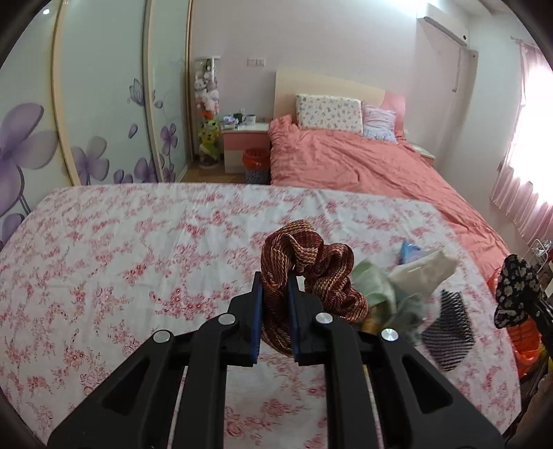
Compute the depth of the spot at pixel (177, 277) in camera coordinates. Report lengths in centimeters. 25.5
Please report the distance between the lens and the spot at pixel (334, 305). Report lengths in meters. 0.117
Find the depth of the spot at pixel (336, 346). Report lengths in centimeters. 5.8
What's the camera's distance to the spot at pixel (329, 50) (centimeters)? 159.3
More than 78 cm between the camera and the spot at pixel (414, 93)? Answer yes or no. Yes
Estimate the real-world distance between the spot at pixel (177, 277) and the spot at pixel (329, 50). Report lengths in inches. 94.8
